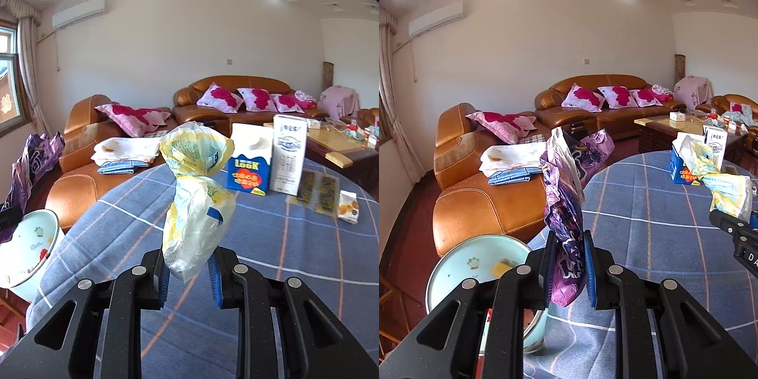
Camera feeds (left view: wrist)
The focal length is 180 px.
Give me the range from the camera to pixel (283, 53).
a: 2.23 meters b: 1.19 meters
a
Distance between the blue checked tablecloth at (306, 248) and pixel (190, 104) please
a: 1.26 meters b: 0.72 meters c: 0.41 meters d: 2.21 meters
d
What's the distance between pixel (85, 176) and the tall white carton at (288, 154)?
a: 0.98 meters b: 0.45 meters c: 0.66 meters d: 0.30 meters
a
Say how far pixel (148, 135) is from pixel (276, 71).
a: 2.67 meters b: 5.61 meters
a
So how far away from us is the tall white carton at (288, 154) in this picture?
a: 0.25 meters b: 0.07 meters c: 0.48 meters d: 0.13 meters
a
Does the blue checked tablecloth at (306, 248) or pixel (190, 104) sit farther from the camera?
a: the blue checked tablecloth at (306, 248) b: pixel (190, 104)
b
